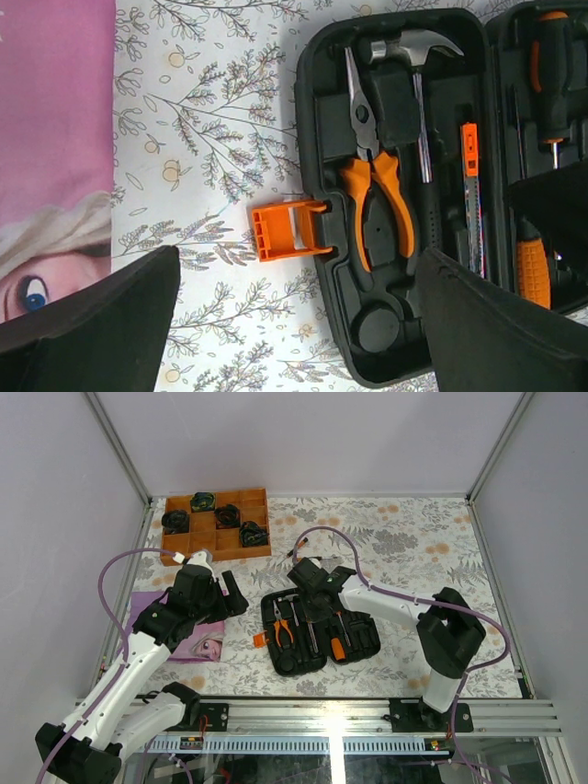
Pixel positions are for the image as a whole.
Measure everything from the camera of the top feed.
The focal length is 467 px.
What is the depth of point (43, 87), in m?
0.223
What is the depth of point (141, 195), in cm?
28.3
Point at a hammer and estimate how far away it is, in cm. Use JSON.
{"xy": [414, 49], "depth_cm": 31.2}
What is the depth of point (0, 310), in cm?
22.8
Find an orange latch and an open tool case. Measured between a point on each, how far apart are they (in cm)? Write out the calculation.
Orange latch: pixel (287, 228), depth ~ 31.5 cm
Open tool case: pixel (309, 130), depth ~ 28.7 cm
Difference in the image plane ~ 6.4 cm
Depth difference = 31.5 - 28.7 = 2.8 cm
Straight-line distance = sqrt(difference in the image plane**2 + depth difference**2) = sqrt(6.4**2 + 2.8**2) = 7.0 cm
